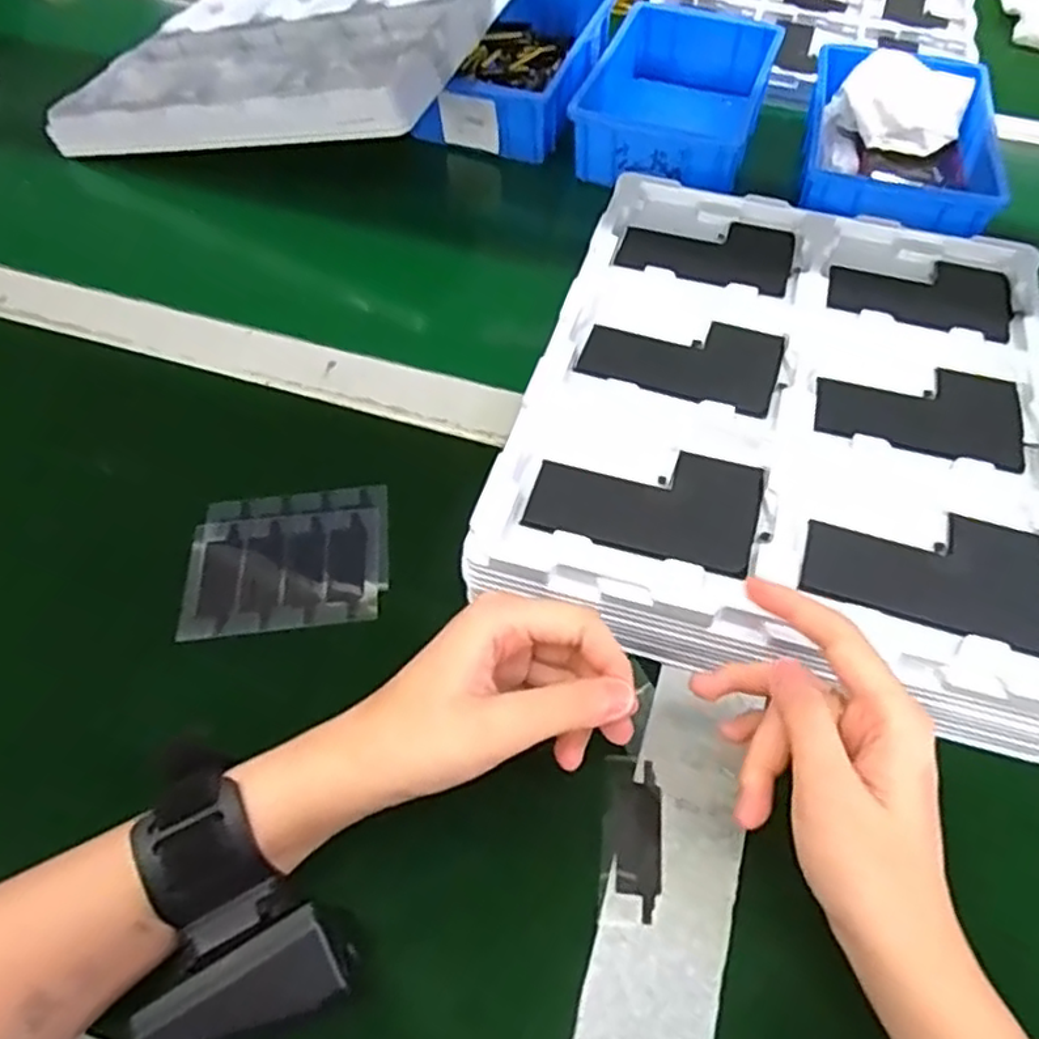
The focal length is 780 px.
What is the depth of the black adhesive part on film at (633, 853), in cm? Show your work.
Opposite edges: (643, 762), (642, 924)
True size ≈ 6.7 cm
Size in pixels = √((643 − 642)² + (924 − 762)²) = 162 px
Depth = focal length × true size ÷ size in pixels = 780 × 6.7 ÷ 162 = 32.3 cm
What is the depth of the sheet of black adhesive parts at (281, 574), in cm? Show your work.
Opposite edges: (186, 576), (388, 554)
True size ≈ 10.5 cm
Size in pixels = √((388 − 186)² + (576 − 554)²) = 203 px
Depth = focal length × true size ÷ size in pixels = 780 × 10.5 ÷ 203 = 40.3 cm
